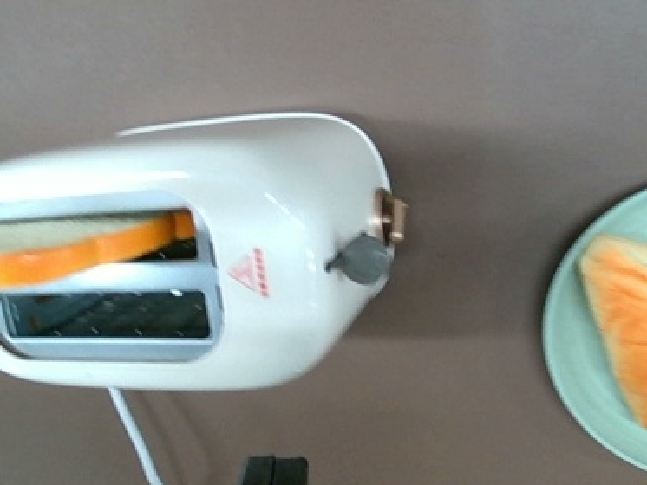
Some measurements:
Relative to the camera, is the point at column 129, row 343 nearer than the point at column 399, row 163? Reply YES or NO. YES
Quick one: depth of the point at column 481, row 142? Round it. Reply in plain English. In camera coordinates, the point at column 481, row 142 has a depth of 43 cm.
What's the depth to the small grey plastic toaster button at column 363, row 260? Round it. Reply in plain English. From where the picture was taken, the small grey plastic toaster button at column 363, row 260 is about 32 cm away.
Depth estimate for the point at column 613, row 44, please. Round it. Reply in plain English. Seen from the camera, the point at column 613, row 44 lies at a depth of 39 cm.
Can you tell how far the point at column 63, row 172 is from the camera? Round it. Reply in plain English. Along the camera's viewing axis, the point at column 63, row 172 is 34 cm out.
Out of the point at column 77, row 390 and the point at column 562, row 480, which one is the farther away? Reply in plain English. Seen from the camera, of the point at column 77, row 390 and the point at column 562, row 480 the further one is the point at column 77, row 390.
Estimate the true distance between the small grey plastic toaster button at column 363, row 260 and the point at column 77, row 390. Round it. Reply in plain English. A string stretched from the small grey plastic toaster button at column 363, row 260 to the point at column 77, row 390 would measure 37 cm.
